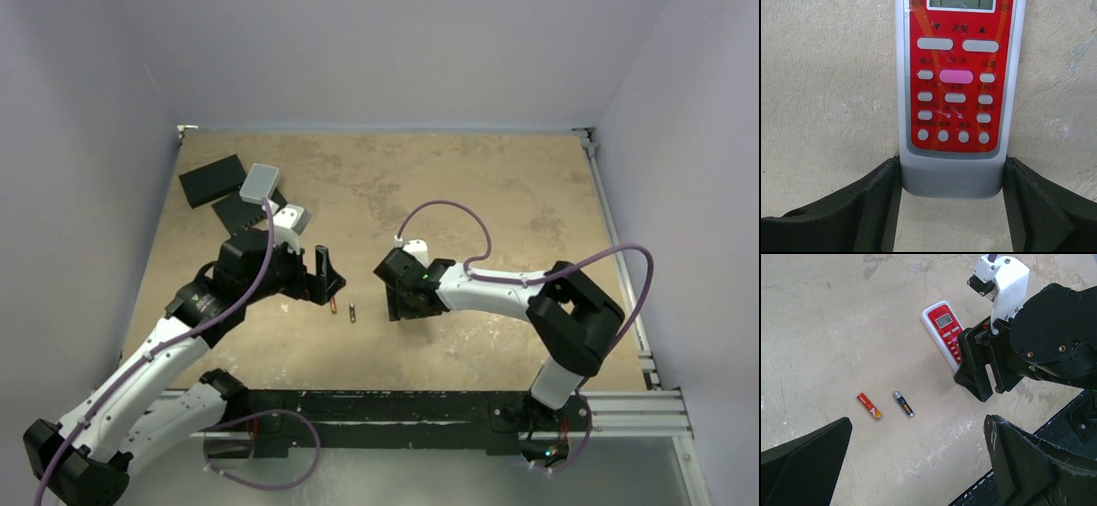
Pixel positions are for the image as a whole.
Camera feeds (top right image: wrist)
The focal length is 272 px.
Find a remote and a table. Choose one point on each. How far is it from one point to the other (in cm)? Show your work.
Remote: pixel (961, 71), depth ≈ 11.3 cm
Table: pixel (780, 23), depth ≈ 12.7 cm
Gap across the image ≈ 9.0 cm
Depth gap = 12.7 - 11.3 = 1.4 cm
Distance = sqrt(gap across the image^2 + depth gap^2) = sqrt(9.0^2 + 1.4^2) = 9.1 cm
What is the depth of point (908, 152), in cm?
12.8
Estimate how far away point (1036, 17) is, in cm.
12.6
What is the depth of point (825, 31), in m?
0.13
